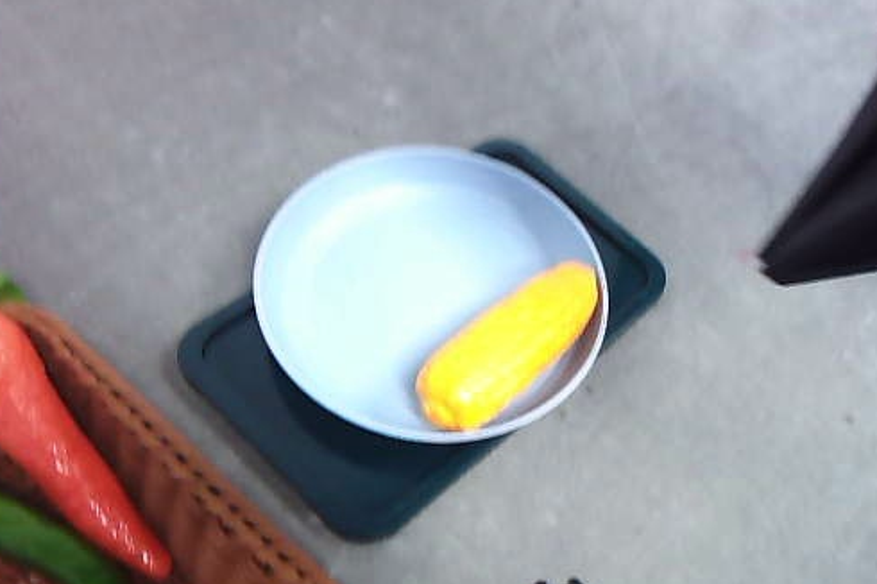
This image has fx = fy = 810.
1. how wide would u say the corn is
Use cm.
Around 5.1 cm.
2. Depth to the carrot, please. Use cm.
Around 37.8 cm.
